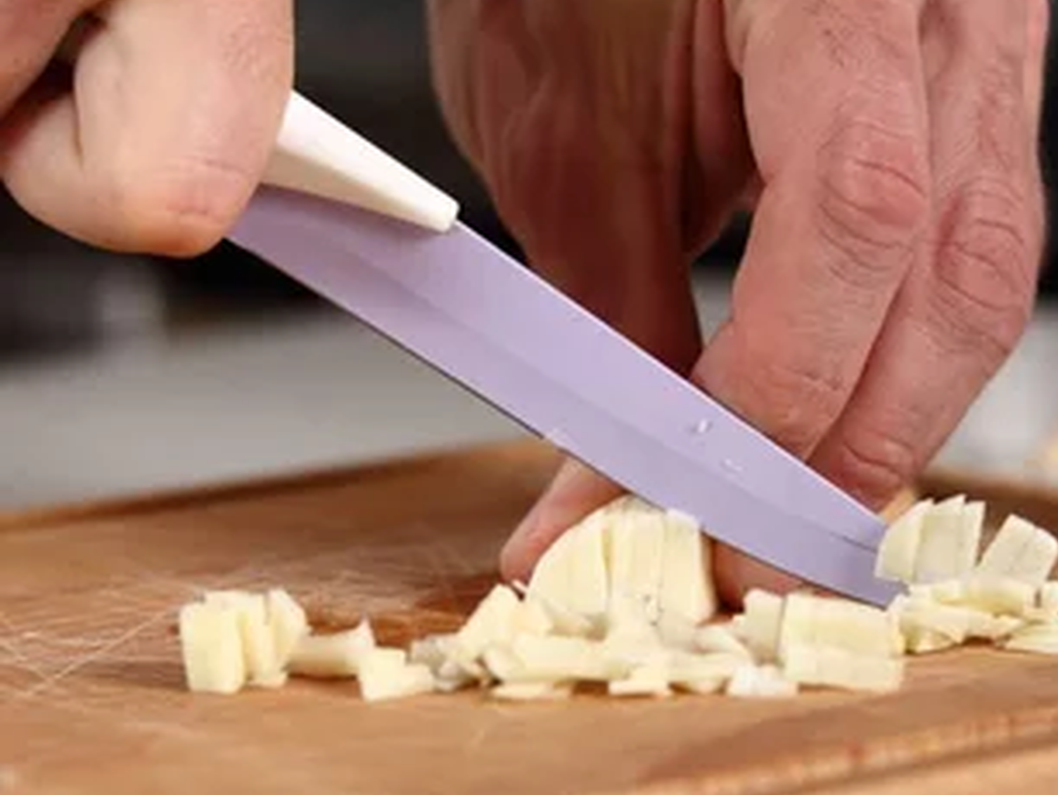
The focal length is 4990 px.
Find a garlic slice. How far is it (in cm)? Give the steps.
Pixel: (841, 668)
Endpoints: (783, 658), (900, 679)
Size in the image = √((900 - 783)² + (679 - 658)²) = 119 px
Real size ≈ 1.9 cm
Depth = focal length × real size / size in the image = 4990 × 1.9 / 119 = 79.7 cm
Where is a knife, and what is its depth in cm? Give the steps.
Pixel: (537, 354)
Endpoints: (267, 174), (890, 589)
Size in the image = √((890 - 267)² + (589 - 174)²) = 749 px
Real size ≈ 12.8 cm
Depth = focal length × real size / size in the image = 4990 × 12.8 / 749 = 85.3 cm
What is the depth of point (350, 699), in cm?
78.9
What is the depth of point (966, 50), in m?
0.929
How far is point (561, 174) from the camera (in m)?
0.975
